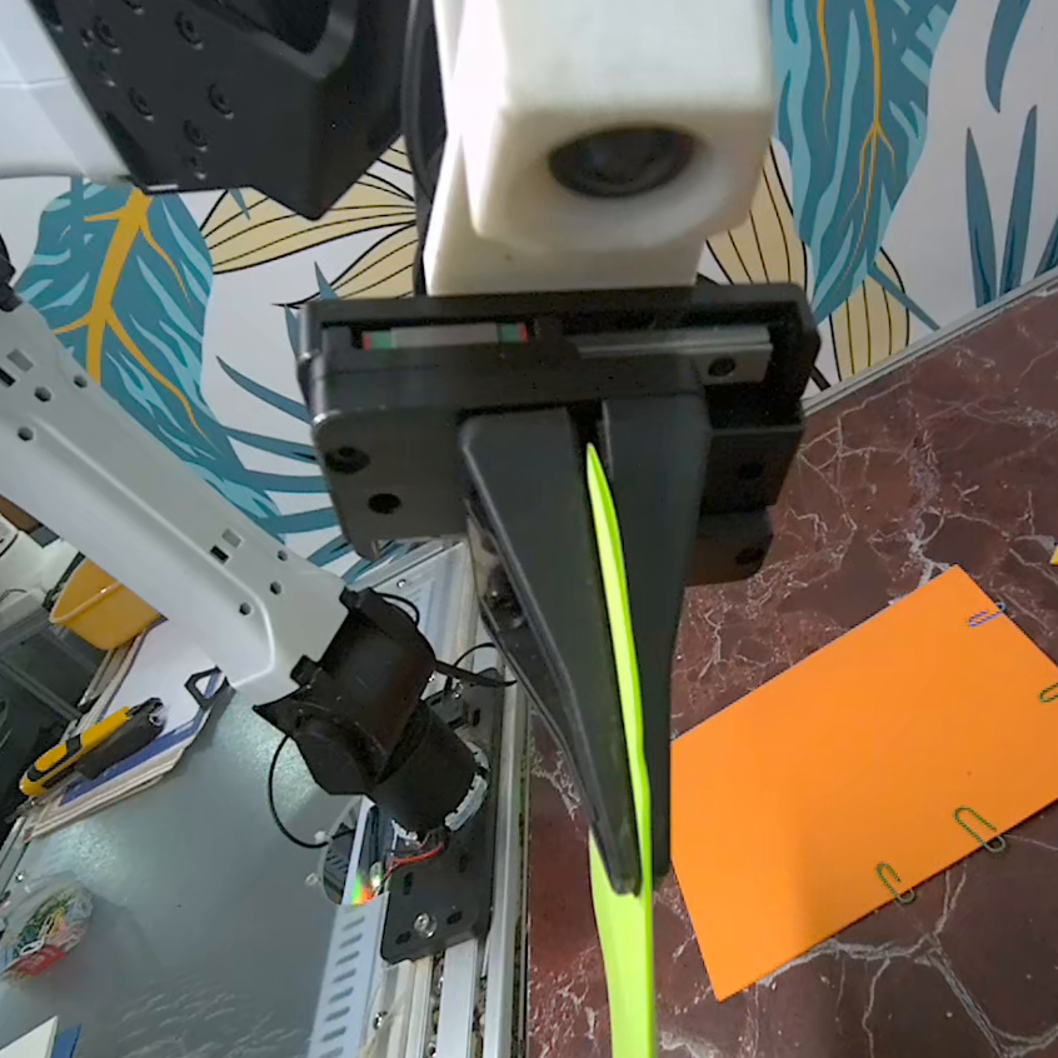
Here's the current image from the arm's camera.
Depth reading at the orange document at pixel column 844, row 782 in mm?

423

